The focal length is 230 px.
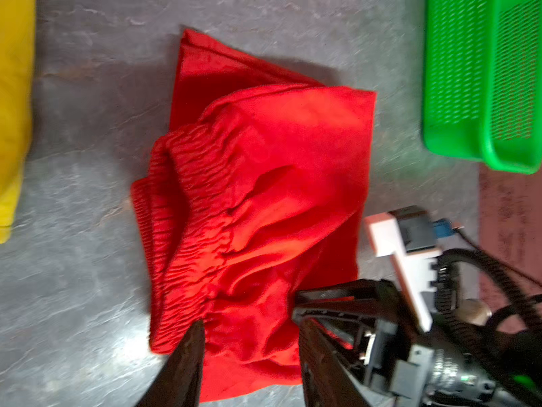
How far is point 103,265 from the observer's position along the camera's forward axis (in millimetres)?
177

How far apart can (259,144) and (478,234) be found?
0.636 m

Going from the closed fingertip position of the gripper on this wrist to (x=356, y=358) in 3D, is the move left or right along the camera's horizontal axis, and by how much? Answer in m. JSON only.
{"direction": "right", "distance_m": 0.083}

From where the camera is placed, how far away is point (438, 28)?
1.303ft

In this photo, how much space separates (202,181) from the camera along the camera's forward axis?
0.170 meters

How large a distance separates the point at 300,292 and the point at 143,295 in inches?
6.07

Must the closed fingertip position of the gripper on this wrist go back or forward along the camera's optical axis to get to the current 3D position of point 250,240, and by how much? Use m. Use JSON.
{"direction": "forward", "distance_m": 0.110}

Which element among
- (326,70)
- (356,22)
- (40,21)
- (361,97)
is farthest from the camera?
(356,22)

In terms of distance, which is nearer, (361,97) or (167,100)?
(167,100)

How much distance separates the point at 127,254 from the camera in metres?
0.186

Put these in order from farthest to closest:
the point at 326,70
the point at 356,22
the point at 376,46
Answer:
the point at 376,46, the point at 356,22, the point at 326,70

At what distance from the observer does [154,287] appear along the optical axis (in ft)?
0.528

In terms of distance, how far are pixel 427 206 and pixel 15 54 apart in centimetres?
56.3

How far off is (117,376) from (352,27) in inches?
18.23

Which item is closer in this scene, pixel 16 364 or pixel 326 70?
pixel 16 364

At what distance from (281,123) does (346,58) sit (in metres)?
0.180

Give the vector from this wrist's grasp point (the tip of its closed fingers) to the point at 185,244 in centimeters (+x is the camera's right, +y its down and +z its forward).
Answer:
(-5.3, -2.3, 6.6)

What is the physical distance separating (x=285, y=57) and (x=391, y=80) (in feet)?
0.688

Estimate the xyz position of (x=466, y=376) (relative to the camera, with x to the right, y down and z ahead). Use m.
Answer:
(0.148, 0.123, 0.188)

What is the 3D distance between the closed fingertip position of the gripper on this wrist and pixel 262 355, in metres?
0.144

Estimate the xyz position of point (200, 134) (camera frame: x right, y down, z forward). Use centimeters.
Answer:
(-5.4, -4.9, 16.8)

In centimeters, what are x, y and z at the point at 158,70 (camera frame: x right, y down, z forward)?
(-10.1, -11.1, 19.4)

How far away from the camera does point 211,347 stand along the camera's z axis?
19.2 centimetres

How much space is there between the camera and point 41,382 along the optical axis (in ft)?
0.518

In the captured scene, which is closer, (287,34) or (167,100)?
(167,100)

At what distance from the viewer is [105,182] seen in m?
0.176

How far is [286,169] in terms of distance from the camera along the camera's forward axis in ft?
0.740
